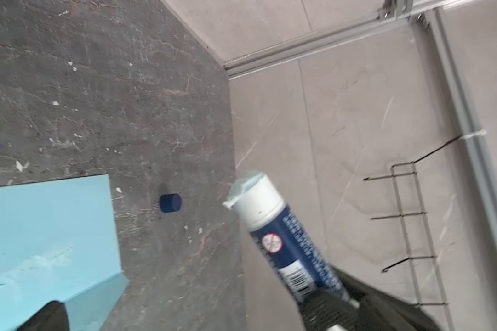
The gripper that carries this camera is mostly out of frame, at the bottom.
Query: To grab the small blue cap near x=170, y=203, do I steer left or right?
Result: Left.
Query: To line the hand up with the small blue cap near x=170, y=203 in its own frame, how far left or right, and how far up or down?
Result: 0.059 metres left and 0.186 metres down.
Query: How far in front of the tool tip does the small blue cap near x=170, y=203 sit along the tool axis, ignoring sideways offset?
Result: 0.307 metres.
